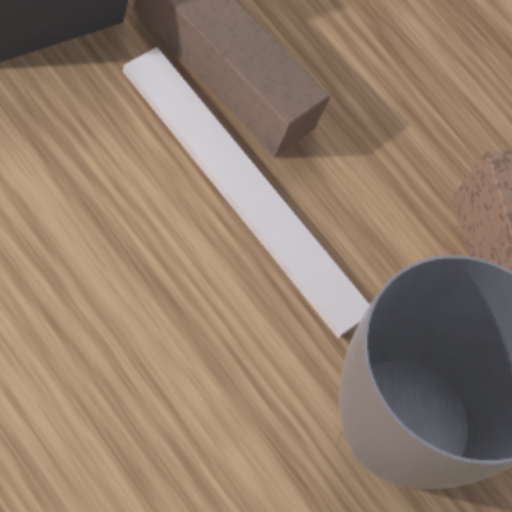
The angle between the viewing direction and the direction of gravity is 28°.
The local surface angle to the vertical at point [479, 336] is 11°.
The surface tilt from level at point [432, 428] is 0°.
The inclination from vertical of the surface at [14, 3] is 0°.
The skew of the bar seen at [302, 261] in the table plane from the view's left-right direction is 51°.
